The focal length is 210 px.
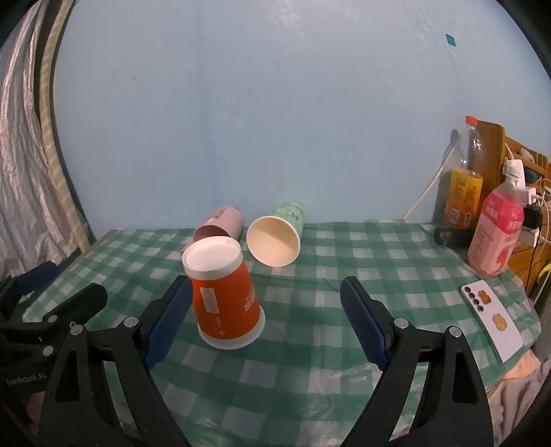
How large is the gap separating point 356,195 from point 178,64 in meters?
0.465

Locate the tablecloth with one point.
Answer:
[344,271]

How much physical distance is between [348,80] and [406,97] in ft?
0.421

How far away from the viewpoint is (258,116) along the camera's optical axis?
0.363 meters

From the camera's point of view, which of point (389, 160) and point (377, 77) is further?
point (389, 160)

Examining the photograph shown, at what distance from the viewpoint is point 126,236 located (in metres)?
0.462

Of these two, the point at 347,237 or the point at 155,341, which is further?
the point at 347,237

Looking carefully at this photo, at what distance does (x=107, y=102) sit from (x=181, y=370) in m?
0.586

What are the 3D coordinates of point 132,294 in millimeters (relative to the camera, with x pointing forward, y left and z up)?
(281, 220, -116)

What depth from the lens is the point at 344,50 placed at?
28.1cm

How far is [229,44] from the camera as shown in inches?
11.68

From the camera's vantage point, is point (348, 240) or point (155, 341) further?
point (348, 240)

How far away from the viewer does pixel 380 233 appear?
0.395 metres

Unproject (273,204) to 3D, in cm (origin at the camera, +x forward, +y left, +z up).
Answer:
(44.0, -1.3, 3.9)

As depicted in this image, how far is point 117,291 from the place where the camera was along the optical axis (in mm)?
286

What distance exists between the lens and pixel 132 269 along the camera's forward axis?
1.129 ft

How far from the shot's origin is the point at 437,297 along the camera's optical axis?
0.734ft
